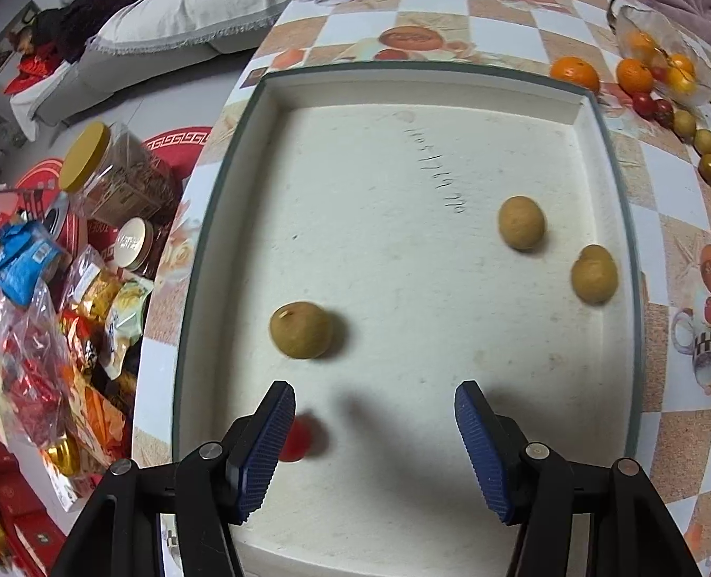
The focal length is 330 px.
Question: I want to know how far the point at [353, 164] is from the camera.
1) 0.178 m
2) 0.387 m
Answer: 1)

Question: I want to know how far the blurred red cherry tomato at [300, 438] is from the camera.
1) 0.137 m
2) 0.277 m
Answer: 1)

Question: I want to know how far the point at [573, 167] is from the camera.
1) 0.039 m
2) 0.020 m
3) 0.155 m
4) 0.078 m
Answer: 3)

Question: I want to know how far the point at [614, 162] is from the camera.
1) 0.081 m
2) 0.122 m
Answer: 2)

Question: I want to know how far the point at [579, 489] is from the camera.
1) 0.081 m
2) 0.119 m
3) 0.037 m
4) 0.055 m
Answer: 4)

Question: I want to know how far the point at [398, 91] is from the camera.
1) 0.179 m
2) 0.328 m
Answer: 1)

